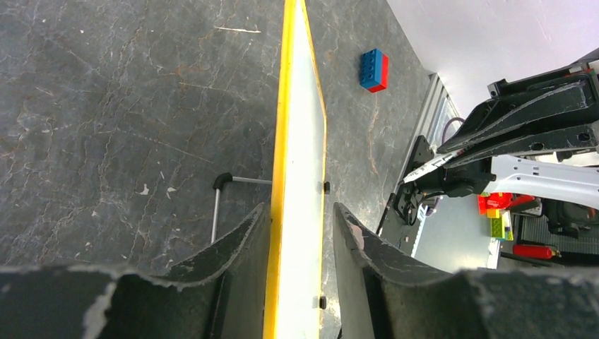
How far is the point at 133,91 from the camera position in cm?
30.1

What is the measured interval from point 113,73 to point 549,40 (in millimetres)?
776

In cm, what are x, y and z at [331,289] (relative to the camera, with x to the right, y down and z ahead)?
(4.1, 17.9, 45.7)

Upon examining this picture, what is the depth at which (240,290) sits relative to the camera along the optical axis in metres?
0.077

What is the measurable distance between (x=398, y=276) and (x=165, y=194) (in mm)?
296

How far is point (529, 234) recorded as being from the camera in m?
3.609

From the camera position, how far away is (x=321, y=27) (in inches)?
19.54

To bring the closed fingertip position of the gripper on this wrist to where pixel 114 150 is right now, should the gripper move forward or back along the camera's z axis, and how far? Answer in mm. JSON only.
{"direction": "forward", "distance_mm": 136}

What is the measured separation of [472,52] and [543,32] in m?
0.131

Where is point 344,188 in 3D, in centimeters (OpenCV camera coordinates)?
(6.5, 3.0, 49.8)

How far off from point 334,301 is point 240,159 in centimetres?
25.8

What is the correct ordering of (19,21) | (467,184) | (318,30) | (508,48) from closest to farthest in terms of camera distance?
(19,21) < (318,30) < (467,184) < (508,48)

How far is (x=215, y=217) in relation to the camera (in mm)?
346

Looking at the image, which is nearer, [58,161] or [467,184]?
[58,161]

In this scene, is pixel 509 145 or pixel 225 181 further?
pixel 225 181

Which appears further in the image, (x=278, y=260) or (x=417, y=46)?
(x=417, y=46)

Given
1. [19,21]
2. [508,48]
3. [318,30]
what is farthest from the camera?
[508,48]

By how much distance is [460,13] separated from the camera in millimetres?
642

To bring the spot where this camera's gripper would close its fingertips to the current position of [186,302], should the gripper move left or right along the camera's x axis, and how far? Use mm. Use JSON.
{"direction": "left", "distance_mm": 16}

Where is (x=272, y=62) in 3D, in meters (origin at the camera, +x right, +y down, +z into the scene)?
(-0.044, -0.149, 0.421)

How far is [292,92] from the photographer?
6.34 inches

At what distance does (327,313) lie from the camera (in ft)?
1.470

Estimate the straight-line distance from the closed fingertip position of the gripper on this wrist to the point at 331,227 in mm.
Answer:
330

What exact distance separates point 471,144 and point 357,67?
1.001 feet

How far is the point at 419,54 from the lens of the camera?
748mm

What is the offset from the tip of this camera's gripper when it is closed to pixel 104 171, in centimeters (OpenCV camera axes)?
(-18.1, -1.8, 12.9)

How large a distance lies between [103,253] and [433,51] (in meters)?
0.766
